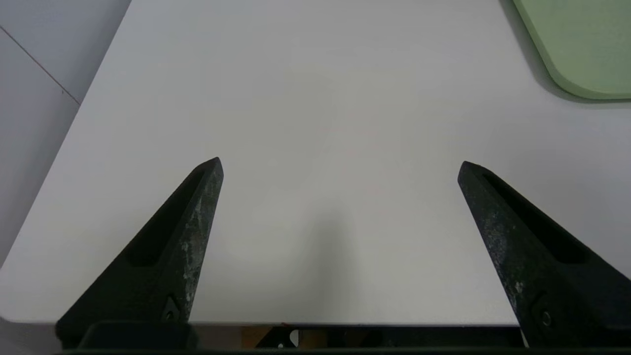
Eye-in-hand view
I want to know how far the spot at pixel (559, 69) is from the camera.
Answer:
about 28.3 centimetres
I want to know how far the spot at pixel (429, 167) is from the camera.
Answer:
about 24.2 centimetres
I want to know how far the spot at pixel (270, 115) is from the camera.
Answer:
about 27.4 centimetres
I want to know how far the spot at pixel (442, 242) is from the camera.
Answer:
about 21.3 centimetres
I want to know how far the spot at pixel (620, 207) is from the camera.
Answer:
about 22.0 centimetres
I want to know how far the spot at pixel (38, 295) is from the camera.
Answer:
about 20.6 centimetres
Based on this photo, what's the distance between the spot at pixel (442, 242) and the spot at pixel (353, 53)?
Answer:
about 19.7 centimetres
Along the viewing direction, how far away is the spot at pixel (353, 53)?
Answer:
about 30.8 centimetres
